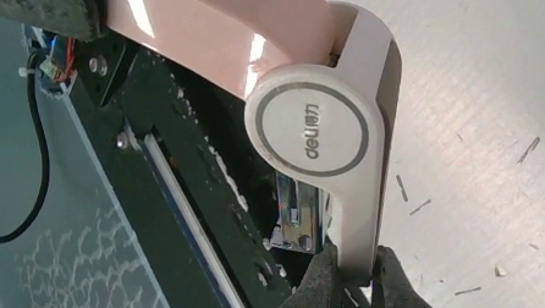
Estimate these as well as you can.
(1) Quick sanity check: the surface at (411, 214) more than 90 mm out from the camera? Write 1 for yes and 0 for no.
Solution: 1
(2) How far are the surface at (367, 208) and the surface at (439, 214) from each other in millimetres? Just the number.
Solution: 124
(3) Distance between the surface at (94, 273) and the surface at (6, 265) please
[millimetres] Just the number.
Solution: 224
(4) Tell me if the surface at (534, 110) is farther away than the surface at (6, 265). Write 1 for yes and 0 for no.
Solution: 0
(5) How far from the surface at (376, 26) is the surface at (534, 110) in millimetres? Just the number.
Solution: 108
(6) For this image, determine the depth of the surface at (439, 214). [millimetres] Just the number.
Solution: 214
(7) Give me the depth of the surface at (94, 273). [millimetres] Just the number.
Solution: 468
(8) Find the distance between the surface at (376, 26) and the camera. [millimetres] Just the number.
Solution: 102
